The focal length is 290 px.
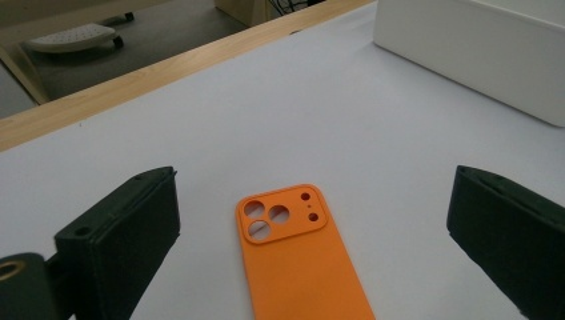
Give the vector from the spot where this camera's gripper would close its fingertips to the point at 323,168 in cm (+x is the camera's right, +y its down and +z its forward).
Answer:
(2.9, 0.1, 16.6)

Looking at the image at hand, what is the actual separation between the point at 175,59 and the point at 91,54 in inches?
59.44

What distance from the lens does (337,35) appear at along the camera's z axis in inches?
17.76

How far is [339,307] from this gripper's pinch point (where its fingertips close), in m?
0.12

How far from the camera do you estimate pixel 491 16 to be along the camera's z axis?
296 millimetres

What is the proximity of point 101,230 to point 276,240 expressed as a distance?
0.17 metres

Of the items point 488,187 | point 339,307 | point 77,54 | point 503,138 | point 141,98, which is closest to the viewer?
point 488,187

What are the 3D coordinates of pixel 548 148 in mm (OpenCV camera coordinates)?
(271, -12, 293)

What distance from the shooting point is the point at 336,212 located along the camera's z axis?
0.25 meters

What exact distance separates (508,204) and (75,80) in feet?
5.89

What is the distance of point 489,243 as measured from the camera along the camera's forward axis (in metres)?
0.07

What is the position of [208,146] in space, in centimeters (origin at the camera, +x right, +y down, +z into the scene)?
(-7.7, -1.5, 30.1)

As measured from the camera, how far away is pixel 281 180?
271 millimetres

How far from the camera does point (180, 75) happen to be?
1.368ft

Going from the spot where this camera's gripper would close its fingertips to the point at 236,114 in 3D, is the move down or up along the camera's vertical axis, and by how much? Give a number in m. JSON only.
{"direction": "up", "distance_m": 0.061}

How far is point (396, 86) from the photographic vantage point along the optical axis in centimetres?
36.4

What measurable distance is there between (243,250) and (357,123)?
0.615 ft

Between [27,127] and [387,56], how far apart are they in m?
0.47

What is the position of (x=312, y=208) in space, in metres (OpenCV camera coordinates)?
(0.024, 0.040, 0.237)

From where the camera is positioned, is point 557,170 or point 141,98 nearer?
point 557,170

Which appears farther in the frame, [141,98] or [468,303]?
[141,98]

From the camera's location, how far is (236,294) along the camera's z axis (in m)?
0.21

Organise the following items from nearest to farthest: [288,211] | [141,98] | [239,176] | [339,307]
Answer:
[339,307]
[288,211]
[239,176]
[141,98]

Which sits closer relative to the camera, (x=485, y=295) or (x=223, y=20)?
(x=485, y=295)

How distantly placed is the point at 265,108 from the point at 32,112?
11.99 inches

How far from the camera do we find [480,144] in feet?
0.98

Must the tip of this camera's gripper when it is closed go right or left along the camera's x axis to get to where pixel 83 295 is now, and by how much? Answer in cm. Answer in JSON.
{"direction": "left", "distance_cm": 4.9}
